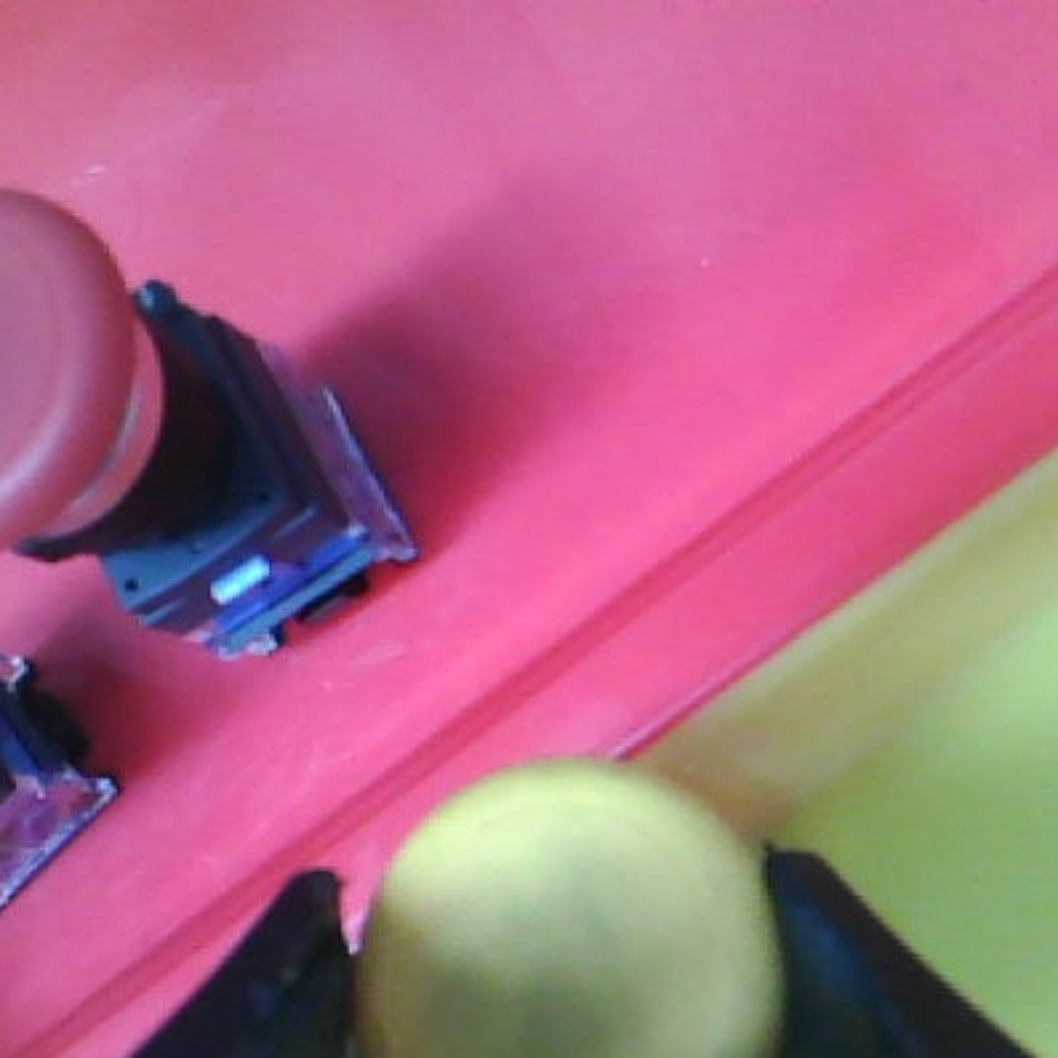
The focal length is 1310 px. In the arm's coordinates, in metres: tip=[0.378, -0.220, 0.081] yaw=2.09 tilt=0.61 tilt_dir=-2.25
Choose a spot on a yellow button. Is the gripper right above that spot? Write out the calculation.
Yellow button: at (566, 987)
Spot straight below the gripper: (577, 969)
Gap right in the image ~ 0.004 m
Gap up in the image ~ 0.000 m
Image right, in the arm's axes = (cos(yaw), sin(yaw)) = (cos(2.09), sin(2.09)) = (-0.496, 0.868)
Image up, in the arm's axes = (-sin(yaw), cos(yaw)) = (-0.868, -0.496)
Move = gap right * image right + gap up * image up = 0.004 * (-0.496, 0.868) + 0.000 * (-0.868, -0.496) = (-0.002, 0.003) m
Goal = tip + move = (0.378, -0.220) + (-0.002, 0.003) = (0.376, -0.217) m
Distance to move = sqrt((-0.002)**2 + 0.003**2) = 0.004 m
Lined up (within 0.02 m)? 0.004 < 0.02, so yes
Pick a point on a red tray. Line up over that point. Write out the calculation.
Red tray: at (499, 267)
Spot straight below the gripper: (577, 969)
Gap right in the image ~ -0.025 m
Gap up in the image ~ 0.099 m
Image right, in the arm's axes = (cos(yaw), sin(yaw)) = (cos(2.09), sin(2.09)) = (-0.496, 0.868)
Image up, in the arm's axes = (-sin(yaw), cos(yaw)) = (-0.868, -0.496)
Move = gap right * image right + gap up * image up = -0.025 * (-0.496, 0.868) + 0.099 * (-0.868, -0.496) = (-0.074, -0.071) m
Goal = tip + move = (0.378, -0.220) + (-0.074, -0.071) = (0.304, -0.291) m
Distance to move = sqrt((-0.074)**2 + (-0.071)**2) = 0.103 m
Lined up to begin with (within 0.02 m)? 0.103 >= 0.02, so no
